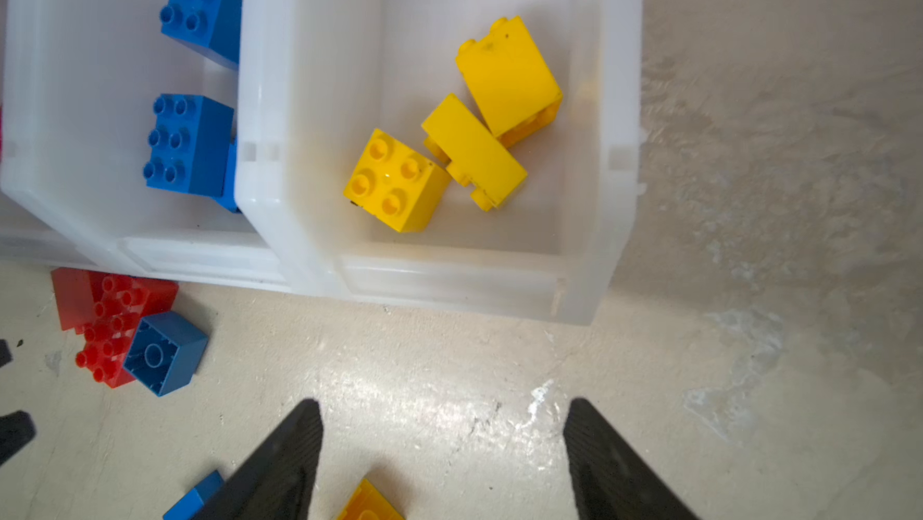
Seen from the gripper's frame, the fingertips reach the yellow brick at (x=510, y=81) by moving 3.0 centimetres right, 7.1 centimetres up and 9.5 centimetres forward.
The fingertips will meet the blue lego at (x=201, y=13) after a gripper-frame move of 11.6 centimetres left, 9.5 centimetres up and 13.6 centimetres forward.
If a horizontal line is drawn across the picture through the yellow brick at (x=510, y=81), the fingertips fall below it.
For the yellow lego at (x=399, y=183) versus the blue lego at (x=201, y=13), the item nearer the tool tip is the yellow lego.
